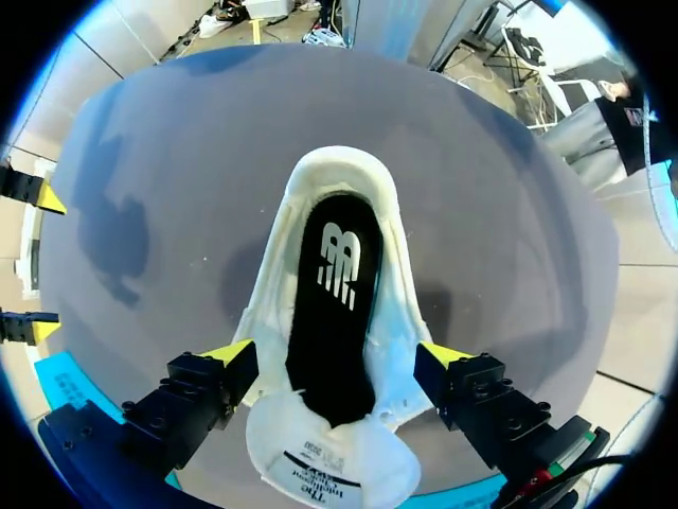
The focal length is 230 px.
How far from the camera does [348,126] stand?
20.1cm

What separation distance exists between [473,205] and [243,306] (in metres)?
0.26

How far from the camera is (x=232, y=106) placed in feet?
0.64

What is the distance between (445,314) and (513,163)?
22.0cm

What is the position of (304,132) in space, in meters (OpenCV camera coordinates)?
(-0.033, -0.129, 0.199)

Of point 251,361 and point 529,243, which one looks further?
point 529,243

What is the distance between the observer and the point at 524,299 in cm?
20.7

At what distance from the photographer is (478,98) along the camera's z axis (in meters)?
0.21

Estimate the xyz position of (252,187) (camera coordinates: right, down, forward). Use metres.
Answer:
(-0.081, -0.069, 0.197)

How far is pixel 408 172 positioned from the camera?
0.664 feet

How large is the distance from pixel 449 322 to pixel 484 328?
52 millimetres

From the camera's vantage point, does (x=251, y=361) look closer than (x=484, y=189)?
Yes

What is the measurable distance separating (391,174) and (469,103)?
0.588ft

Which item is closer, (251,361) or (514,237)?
(251,361)

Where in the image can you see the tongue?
(329, 467)

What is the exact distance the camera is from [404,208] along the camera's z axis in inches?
7.94

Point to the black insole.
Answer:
(334, 308)

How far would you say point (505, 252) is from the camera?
206 mm

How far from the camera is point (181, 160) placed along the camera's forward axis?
0.19 metres
